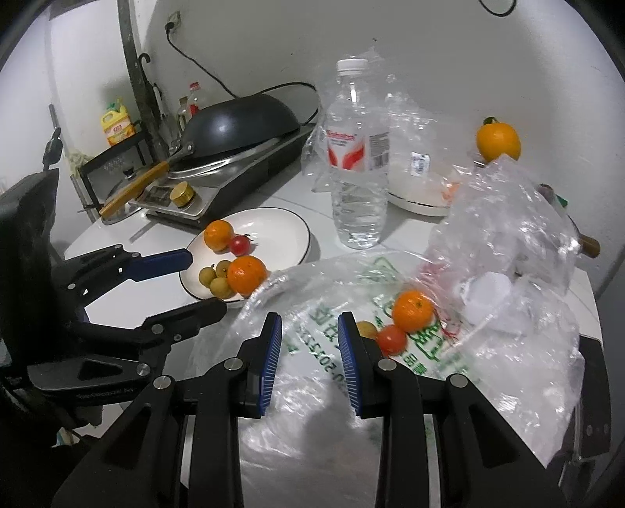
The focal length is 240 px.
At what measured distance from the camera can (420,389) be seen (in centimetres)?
6.4

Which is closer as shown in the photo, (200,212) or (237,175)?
(200,212)

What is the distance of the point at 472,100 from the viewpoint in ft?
1.12

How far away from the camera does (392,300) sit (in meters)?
0.23

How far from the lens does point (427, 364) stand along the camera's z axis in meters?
0.18

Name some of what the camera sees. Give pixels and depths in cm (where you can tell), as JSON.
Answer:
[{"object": "cherry tomato", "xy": [391, 338], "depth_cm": 18.7}, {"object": "mandarin", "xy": [413, 310], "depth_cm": 19.4}, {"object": "small yellowish longan", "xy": [366, 329], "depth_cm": 19.9}, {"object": "flat printed plastic bag", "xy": [332, 324]}, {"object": "white plate", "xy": [289, 222], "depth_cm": 32.6}]

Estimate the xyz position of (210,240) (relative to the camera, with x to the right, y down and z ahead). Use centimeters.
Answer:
(-13.4, -1.9, 30.8)

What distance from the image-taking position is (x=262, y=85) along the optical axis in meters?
0.57

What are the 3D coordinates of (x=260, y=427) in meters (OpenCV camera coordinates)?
(-0.041, 0.144, 0.160)

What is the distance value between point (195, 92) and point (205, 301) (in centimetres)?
75.3

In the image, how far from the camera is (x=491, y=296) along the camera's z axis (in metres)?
0.17

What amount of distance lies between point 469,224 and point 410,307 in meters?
0.09

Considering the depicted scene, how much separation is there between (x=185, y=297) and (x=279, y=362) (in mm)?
164

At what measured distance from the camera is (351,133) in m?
0.21

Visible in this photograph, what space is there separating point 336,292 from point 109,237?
0.62 m

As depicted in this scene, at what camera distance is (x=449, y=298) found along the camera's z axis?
17.6 centimetres

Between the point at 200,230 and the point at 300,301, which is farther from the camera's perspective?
the point at 200,230
